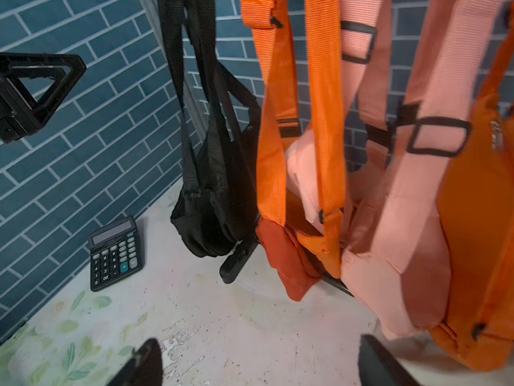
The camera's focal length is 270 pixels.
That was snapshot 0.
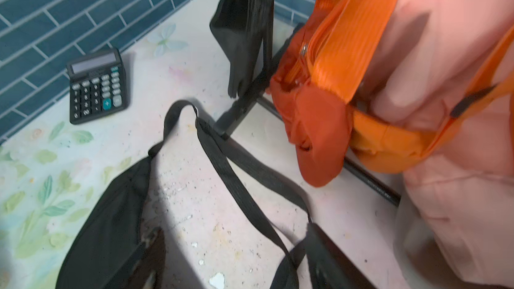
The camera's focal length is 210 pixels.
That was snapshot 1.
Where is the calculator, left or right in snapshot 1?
left
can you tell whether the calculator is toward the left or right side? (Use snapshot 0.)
left
